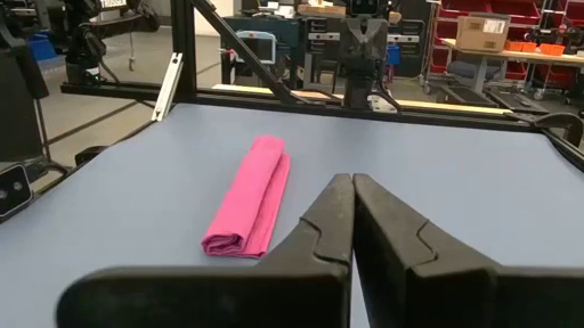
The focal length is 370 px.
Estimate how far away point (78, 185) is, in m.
0.444
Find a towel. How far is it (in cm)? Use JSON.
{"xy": [237, 237], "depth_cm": 35.1}
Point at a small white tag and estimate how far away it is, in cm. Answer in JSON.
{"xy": [493, 25], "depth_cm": 234.2}
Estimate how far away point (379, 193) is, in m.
0.092
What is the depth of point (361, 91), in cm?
72.6
